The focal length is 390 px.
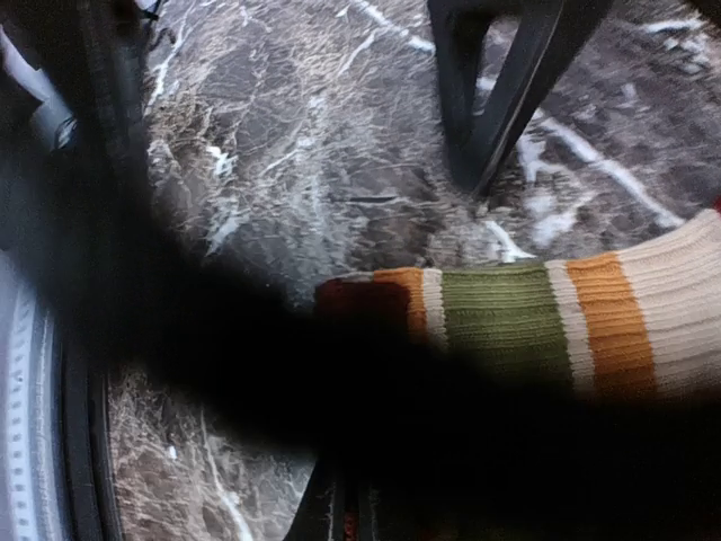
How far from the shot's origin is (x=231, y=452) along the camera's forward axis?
117 millimetres

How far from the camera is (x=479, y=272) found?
10.9cm

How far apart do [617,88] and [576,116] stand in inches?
1.05

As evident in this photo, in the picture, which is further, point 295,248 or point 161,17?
point 161,17

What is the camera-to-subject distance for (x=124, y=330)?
0.16 meters

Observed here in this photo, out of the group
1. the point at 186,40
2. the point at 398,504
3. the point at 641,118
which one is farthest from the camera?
the point at 186,40

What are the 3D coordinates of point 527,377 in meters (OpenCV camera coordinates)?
(0.047, 0.028, 0.093)

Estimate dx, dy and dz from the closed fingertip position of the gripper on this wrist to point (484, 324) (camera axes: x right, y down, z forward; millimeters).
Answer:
(37, -37, 9)

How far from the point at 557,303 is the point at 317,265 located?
78 mm

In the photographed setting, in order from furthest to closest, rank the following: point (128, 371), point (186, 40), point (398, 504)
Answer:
point (186, 40) → point (128, 371) → point (398, 504)

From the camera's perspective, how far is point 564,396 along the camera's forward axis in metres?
0.09

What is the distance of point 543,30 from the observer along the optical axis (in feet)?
0.23

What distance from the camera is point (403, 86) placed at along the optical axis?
0.497ft

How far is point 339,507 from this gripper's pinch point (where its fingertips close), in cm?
2.5

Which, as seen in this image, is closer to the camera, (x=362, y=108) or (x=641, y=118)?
(x=641, y=118)

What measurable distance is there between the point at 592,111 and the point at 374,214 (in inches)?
3.61

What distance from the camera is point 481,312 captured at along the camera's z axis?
0.344 ft

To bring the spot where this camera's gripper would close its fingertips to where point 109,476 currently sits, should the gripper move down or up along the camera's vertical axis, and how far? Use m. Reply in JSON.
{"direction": "down", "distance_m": 0.039}

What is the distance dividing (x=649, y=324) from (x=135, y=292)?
0.20 meters

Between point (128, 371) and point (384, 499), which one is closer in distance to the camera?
point (384, 499)

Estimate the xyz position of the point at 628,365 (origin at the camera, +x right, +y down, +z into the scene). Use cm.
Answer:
(7.4, 2.5, 8.2)

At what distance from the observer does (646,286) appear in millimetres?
87

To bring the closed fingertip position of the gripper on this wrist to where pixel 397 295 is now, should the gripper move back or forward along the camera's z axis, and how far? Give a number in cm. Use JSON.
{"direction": "forward", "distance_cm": 2.1}

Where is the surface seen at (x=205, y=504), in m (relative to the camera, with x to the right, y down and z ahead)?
(-0.051, 0.082, 0.112)

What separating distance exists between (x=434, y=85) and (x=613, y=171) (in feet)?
0.26

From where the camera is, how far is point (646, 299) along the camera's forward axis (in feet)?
0.28

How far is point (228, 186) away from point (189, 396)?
0.303ft
